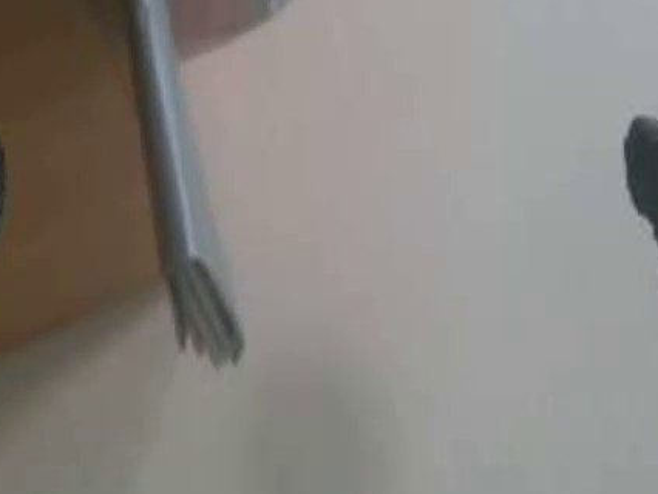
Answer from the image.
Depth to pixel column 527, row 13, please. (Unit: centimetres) It's 50.3 centimetres away.
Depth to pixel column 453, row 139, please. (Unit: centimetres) It's 49.2 centimetres away.
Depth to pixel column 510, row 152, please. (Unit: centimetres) It's 49.1 centimetres away.
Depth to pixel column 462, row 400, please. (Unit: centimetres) It's 47.4 centimetres away.
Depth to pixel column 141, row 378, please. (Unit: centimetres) It's 47.0 centimetres away.
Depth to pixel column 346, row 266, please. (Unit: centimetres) It's 48.2 centimetres away.
